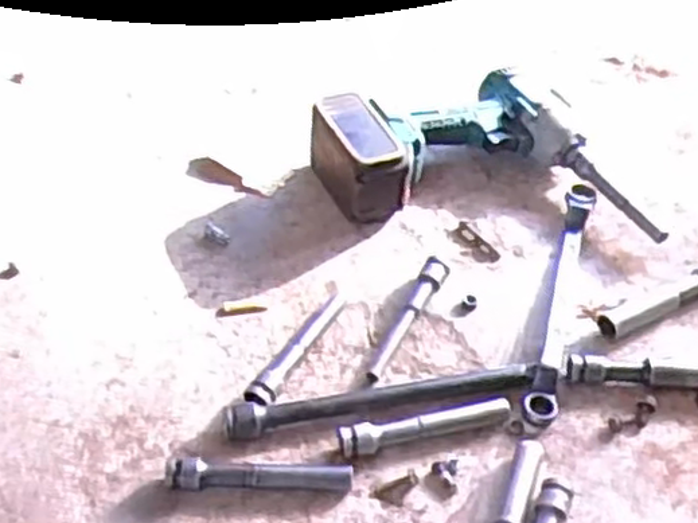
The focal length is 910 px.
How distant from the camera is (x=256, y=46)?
3.399 ft

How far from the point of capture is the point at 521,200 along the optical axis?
85.4cm

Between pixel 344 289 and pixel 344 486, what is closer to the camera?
pixel 344 486

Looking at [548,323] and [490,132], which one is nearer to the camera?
[548,323]

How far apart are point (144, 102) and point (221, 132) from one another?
105 millimetres

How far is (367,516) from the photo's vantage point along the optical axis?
61.7 cm

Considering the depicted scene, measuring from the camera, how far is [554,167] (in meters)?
0.881

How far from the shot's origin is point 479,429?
675mm

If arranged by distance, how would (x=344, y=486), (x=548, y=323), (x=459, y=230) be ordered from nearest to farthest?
(x=344, y=486), (x=548, y=323), (x=459, y=230)

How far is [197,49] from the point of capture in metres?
1.026

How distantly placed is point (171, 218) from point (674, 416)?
0.457 meters

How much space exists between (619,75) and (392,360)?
480 mm

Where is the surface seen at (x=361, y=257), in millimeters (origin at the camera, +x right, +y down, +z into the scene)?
(11, -4, 794)

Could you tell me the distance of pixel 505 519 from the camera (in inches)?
23.72

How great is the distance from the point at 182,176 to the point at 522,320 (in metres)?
0.352

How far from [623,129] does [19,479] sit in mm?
645

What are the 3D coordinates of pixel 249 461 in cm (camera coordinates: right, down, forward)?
(-7.1, 14.2, 64.4)

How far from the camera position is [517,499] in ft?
2.015

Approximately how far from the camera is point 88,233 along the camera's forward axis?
814 mm

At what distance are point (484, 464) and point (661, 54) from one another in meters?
0.602

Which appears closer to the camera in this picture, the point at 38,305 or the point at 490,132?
the point at 38,305

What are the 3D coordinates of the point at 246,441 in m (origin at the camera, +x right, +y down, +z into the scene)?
(-0.073, 0.129, 0.651)

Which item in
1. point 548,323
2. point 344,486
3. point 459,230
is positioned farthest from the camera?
point 459,230
